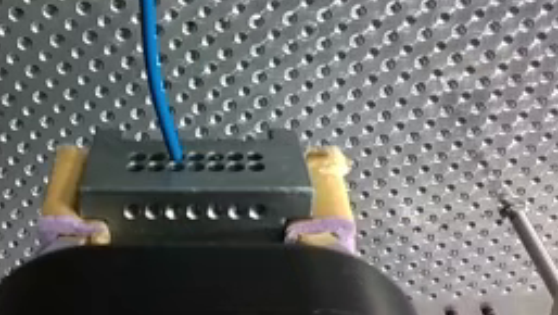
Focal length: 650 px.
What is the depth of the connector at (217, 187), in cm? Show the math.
Physical span ≈ 3.9 cm
Endpoints: (79, 187), (309, 187)
Apparent span = 309 − 79 = 230 px
Depth = focal length × physical span / apparent span = 650 × 3.9 / 230 = 11.0 cm
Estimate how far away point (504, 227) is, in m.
0.486
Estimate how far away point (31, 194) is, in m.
0.462
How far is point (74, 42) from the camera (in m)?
0.393
